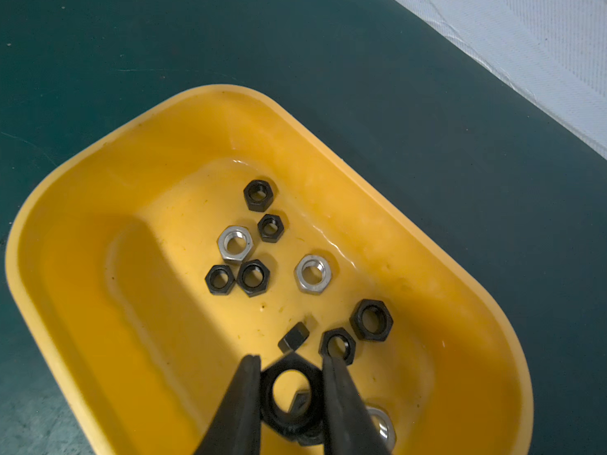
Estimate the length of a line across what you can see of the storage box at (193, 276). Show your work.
Real span ≈ 22.4 cm
Endpoints: (7, 276), (471, 276)
Span in pixels = 471 − 7 = 464 px
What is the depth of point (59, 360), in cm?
11.6
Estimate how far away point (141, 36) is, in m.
0.309
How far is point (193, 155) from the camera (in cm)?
21.2
